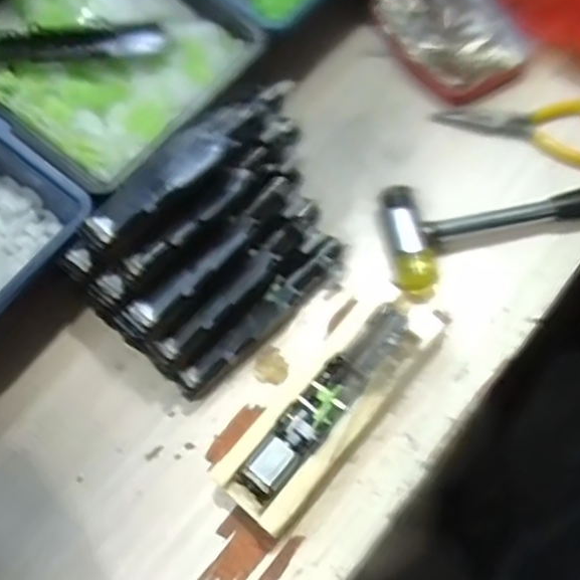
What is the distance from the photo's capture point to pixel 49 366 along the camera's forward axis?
0.413 meters

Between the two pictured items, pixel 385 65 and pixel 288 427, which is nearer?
pixel 288 427

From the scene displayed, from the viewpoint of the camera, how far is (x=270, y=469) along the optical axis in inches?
13.96

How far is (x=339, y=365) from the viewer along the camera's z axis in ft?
1.243

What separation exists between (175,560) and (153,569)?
0.011 meters

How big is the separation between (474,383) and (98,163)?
9.97 inches

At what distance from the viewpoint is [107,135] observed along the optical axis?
428 millimetres

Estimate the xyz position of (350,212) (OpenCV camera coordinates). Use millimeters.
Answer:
(39, -49, 437)

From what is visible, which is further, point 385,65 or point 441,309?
point 385,65

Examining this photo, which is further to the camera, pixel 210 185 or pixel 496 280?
pixel 496 280

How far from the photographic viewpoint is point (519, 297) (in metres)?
0.407

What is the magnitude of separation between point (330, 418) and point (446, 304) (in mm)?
101

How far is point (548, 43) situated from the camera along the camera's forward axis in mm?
461

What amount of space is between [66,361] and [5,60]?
0.189 metres

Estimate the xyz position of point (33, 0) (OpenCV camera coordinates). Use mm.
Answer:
(-163, -185, 443)

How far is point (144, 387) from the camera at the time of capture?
405 mm

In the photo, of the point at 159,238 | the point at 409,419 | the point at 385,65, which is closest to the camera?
the point at 159,238

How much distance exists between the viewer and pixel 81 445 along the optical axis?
396mm

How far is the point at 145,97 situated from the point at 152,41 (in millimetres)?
38

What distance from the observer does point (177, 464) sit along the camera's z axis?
1.276 feet

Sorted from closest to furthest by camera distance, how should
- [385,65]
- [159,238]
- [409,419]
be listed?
[159,238]
[409,419]
[385,65]

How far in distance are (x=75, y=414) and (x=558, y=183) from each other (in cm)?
32.3

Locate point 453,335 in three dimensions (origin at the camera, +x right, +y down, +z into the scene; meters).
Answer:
(0.095, 0.026, 0.402)
